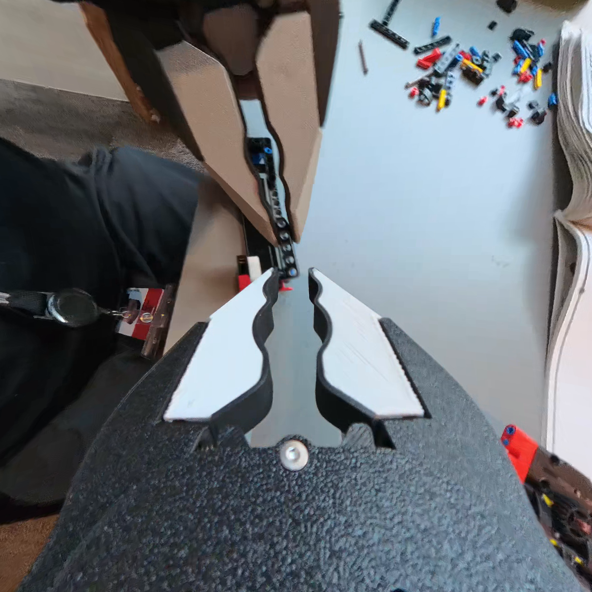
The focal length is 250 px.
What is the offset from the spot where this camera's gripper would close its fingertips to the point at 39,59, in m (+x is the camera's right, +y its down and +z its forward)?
(-0.999, -0.911, 0.817)

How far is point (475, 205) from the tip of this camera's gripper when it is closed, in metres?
0.207

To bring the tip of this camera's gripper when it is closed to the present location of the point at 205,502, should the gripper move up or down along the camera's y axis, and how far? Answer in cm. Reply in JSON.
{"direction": "down", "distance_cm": 5.1}

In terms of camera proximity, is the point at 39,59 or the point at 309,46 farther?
the point at 39,59

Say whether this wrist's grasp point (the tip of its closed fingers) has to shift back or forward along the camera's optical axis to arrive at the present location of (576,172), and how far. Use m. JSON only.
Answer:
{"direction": "forward", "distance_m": 0.083}

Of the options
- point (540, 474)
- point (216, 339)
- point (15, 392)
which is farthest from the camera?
point (15, 392)

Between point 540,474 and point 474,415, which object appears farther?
point 540,474

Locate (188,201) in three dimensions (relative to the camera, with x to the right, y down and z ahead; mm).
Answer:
(-148, -130, 343)

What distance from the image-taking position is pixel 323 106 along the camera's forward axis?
120 mm

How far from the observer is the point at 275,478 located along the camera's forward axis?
0.048m

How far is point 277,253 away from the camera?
19.1 cm

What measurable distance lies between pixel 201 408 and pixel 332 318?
2.14 inches

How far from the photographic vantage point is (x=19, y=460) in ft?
0.752

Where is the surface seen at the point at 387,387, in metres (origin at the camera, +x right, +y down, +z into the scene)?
(0.026, 0.026, 0.070)

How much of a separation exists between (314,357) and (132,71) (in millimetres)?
189

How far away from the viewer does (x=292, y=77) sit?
113 mm

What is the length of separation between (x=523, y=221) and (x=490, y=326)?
0.115 m

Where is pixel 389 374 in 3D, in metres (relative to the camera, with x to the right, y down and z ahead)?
(0.028, 0.023, 0.074)

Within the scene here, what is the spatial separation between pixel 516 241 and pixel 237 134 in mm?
265

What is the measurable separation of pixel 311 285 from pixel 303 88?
9.2 cm

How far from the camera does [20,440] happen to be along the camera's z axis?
0.214m

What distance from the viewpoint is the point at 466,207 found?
237mm

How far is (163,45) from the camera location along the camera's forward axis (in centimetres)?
10.2

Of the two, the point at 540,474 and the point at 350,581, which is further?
the point at 540,474

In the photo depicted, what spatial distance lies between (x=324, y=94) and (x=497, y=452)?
0.148 meters

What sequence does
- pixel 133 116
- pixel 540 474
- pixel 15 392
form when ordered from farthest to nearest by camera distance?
1. pixel 133 116
2. pixel 15 392
3. pixel 540 474

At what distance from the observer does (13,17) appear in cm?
99.0
